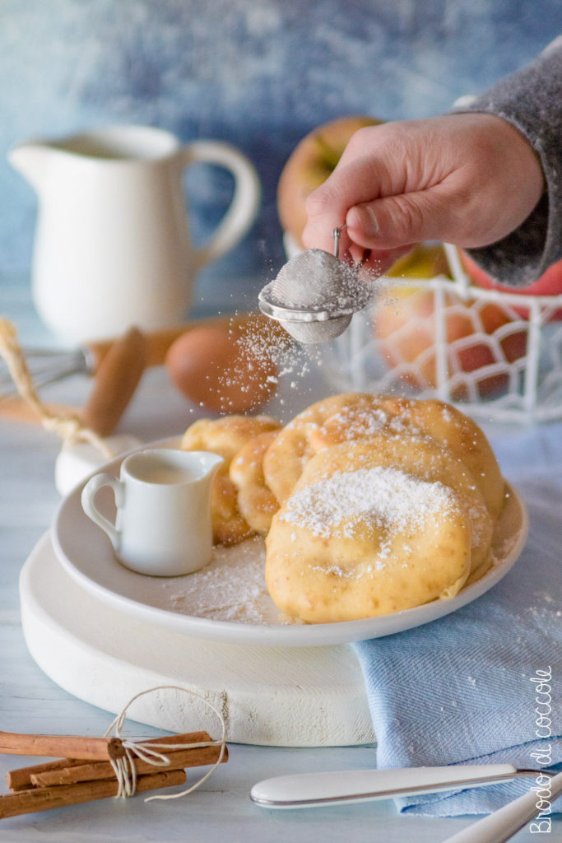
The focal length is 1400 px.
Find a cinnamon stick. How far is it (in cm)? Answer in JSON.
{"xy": [105, 769], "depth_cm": 50.3}
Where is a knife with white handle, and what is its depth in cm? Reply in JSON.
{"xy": [374, 784], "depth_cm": 49.4}
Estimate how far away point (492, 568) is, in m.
0.57
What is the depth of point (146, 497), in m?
0.60
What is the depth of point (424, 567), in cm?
54.1
